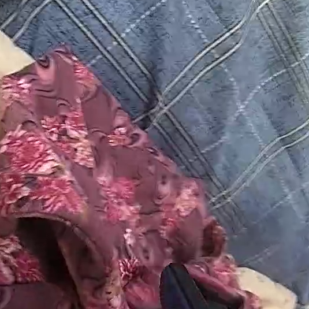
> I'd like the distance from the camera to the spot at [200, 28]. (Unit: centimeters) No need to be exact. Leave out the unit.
32
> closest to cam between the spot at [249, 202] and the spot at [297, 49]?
spot at [297, 49]
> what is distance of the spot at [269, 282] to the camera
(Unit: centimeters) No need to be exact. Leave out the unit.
48
